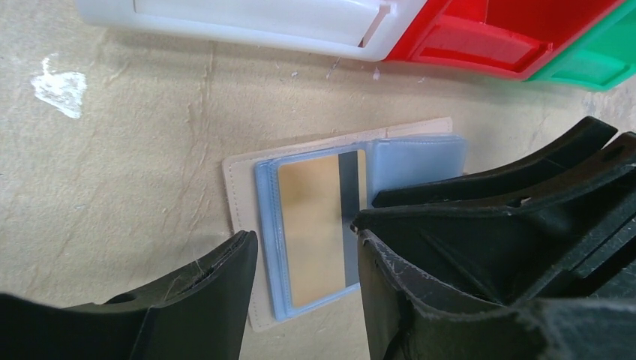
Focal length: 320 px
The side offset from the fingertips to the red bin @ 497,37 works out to 10.1cm to the right.
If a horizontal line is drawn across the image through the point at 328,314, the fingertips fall above it.
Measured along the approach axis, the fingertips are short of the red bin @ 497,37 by 8.9cm.
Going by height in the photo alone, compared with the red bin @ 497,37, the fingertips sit lower.
